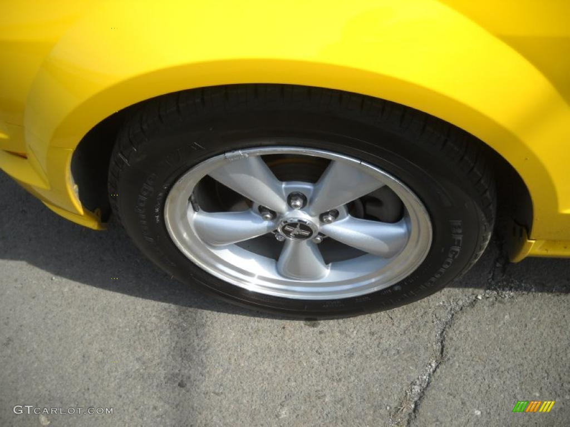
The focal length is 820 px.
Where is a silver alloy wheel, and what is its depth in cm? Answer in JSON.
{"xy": [299, 227], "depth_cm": 143.8}
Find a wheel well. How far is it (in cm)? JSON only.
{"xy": [109, 129], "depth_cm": 141.5}
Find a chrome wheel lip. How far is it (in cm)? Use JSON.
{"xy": [294, 287], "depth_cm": 155.7}
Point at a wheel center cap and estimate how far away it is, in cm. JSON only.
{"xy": [298, 229], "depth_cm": 144.4}
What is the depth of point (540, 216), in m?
1.30
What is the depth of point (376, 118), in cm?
119.3
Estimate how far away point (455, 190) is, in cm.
126.3
